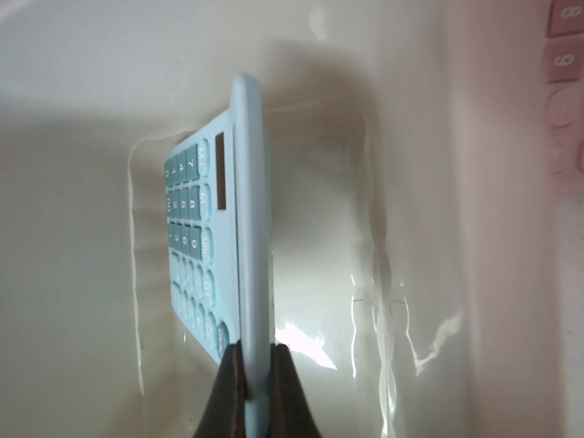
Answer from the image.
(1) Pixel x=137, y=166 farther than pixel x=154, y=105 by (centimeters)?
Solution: 4.1 cm
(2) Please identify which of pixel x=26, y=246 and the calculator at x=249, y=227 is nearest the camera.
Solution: the calculator at x=249, y=227
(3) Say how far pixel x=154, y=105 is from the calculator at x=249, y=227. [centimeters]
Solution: 11.8 cm
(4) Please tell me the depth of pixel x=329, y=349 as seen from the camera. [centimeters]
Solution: 19.5 cm
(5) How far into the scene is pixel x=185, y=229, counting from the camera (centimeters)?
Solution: 13.7 cm
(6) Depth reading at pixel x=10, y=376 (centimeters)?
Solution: 12.1 cm
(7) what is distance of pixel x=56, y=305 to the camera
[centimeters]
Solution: 13.9 cm
